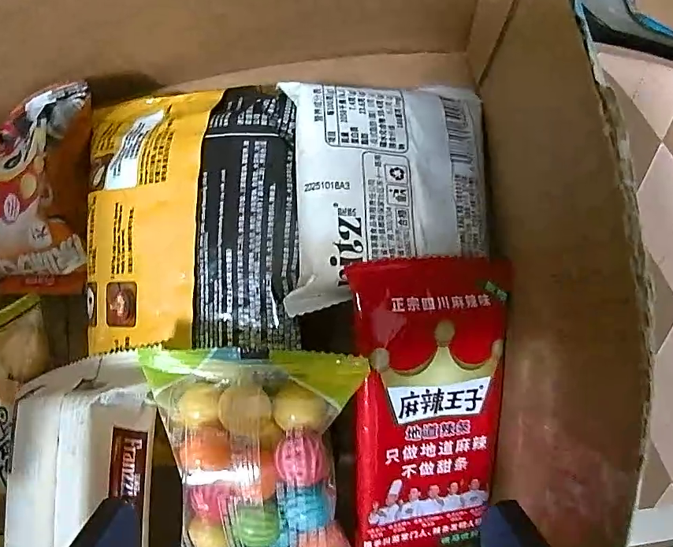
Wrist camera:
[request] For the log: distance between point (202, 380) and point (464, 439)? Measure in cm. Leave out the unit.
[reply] 10.4
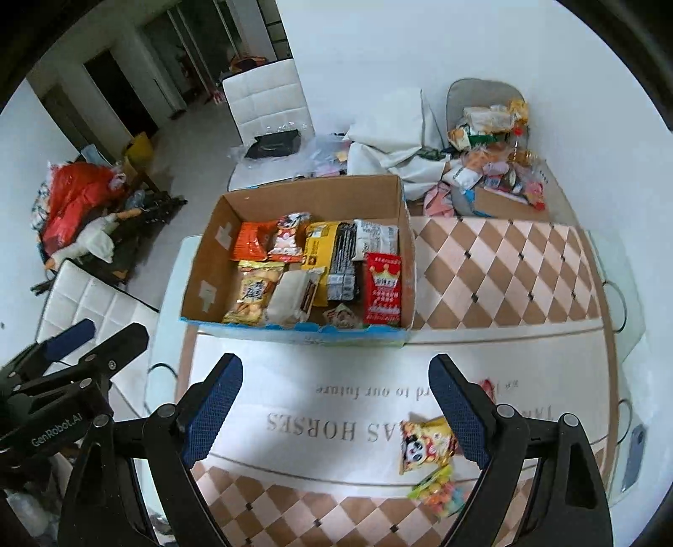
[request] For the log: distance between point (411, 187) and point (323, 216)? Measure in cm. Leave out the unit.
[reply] 68.3
